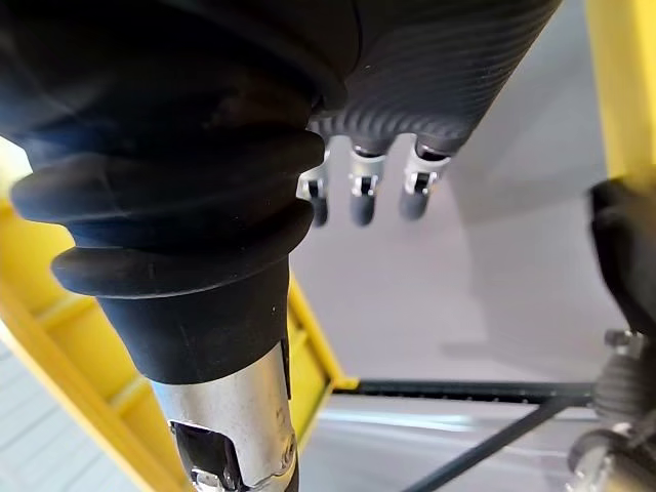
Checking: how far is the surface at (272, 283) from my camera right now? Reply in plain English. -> The camera is separated from the surface at (272, 283) by 0.086 metres.
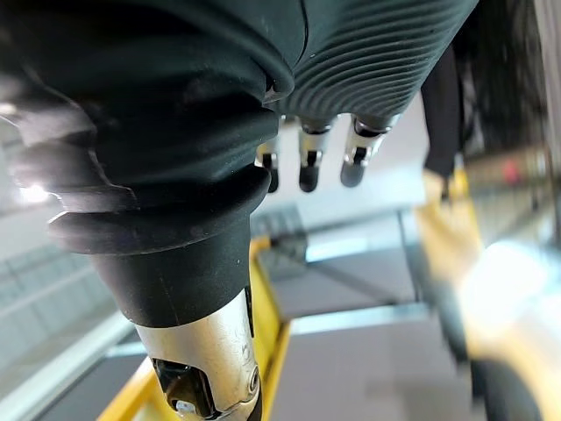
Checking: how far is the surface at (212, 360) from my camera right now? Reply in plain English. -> The camera is separated from the surface at (212, 360) by 0.088 metres.
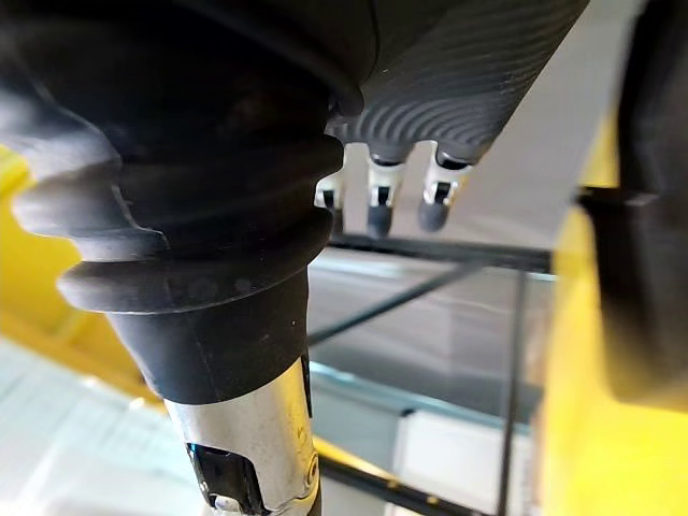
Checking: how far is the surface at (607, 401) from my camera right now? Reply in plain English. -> The camera is separated from the surface at (607, 401) by 0.189 metres.
